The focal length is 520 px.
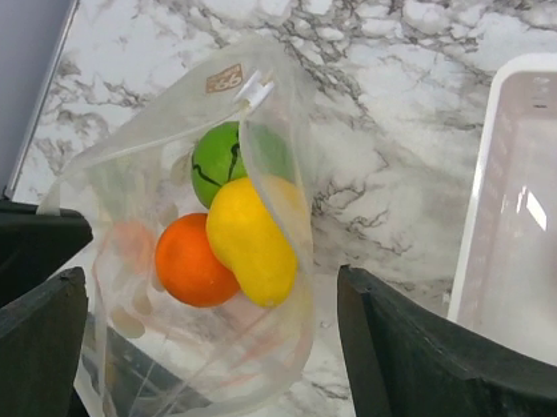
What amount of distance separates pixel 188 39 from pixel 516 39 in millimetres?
289

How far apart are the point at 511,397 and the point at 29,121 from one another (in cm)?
67.5

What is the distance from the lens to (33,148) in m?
0.59

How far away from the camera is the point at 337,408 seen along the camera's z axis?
1.355 ft

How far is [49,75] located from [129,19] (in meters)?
0.14

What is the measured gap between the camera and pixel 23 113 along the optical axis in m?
0.63

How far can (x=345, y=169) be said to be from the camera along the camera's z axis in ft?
1.40

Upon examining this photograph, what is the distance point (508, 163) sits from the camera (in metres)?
0.38

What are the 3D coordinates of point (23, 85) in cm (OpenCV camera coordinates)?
(-31.6, -15.2, 62.2)

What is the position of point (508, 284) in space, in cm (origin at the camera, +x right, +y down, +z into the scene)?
(15.7, 5.2, 36.9)

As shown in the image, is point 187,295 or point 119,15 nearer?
point 187,295

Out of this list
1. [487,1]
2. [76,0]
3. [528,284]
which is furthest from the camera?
[76,0]

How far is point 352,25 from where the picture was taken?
437 millimetres

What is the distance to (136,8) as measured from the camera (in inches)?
21.34

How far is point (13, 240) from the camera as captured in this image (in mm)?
201

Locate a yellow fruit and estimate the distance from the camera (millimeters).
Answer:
[251,240], 334 millimeters

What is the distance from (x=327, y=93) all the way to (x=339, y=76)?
1.7 cm

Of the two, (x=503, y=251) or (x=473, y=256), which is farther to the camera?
(x=503, y=251)
